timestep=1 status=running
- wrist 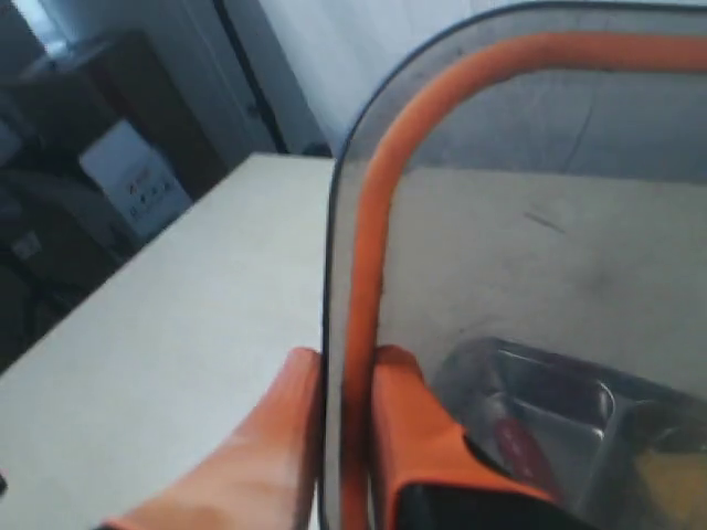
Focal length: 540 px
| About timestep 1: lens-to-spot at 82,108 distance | 174.8 cm |
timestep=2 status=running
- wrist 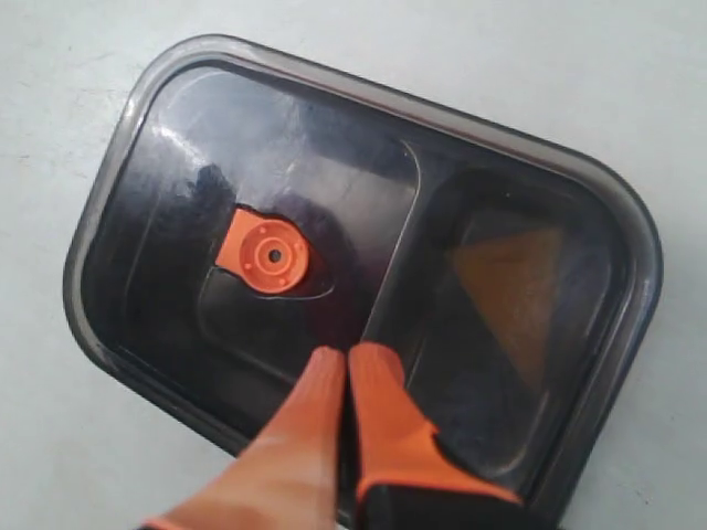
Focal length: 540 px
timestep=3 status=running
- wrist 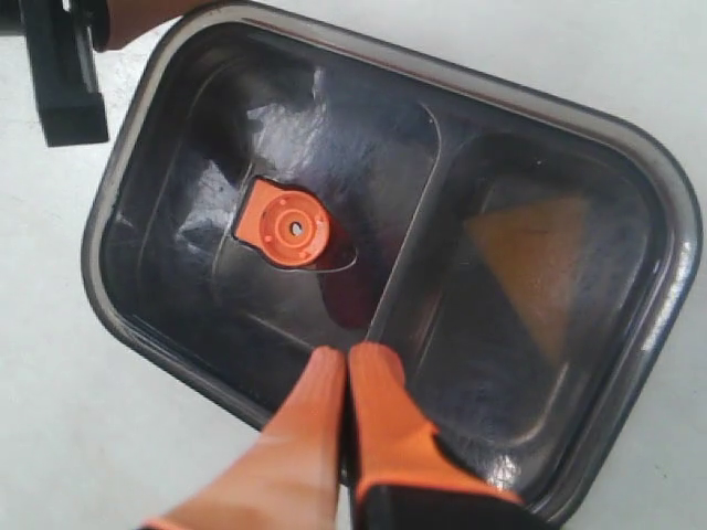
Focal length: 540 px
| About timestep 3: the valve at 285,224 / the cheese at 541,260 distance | 11.4 cm |
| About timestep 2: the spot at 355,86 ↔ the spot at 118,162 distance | 12.3 cm |
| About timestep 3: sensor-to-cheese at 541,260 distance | 24.3 cm |
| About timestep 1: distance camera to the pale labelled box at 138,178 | 162.7 cm |
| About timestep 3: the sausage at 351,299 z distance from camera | 27.6 cm |
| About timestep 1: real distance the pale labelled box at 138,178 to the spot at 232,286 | 100.5 cm |
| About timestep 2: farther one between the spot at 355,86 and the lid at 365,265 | The lid at 365,265 |
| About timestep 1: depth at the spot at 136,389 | 67.9 cm |
